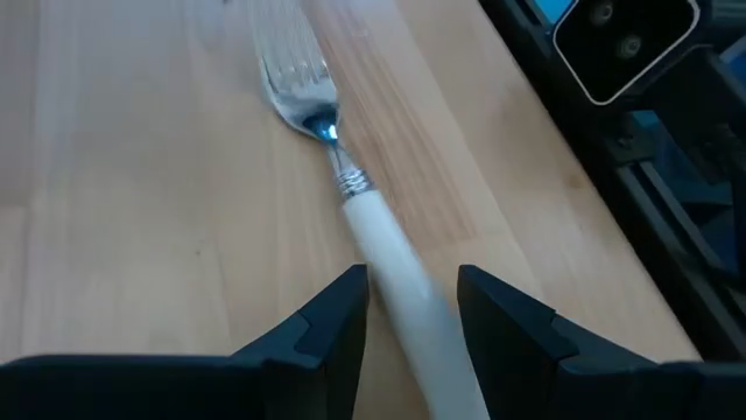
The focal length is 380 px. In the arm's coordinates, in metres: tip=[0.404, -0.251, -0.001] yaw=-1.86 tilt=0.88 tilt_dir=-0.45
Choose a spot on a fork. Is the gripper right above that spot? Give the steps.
Fork: at (296, 79)
Going straight down, the gripper lands at: (411, 279)
Gap right in the image ~ -0.040 m
Gap up in the image ~ 0.071 m
Image right, in the arm's axes = (cos(yaw), sin(yaw)) = (cos(-1.86), sin(-1.86)) = (-0.285, -0.958)
Image up, in the arm's axes = (-sin(yaw), cos(yaw)) = (0.958, -0.285)
Move = gap right * image right + gap up * image up = -0.040 * (-0.285, -0.958) + 0.071 * (0.958, -0.285) = (0.079, 0.018) m
Goal = tip + move = (0.404, -0.251) + (0.079, 0.018) = (0.483, -0.233) m
Length of the move = sqrt(0.079**2 + 0.018**2) = 0.081 m
Lined up (within 0.02 m)? 0.081 >= 0.02, so no
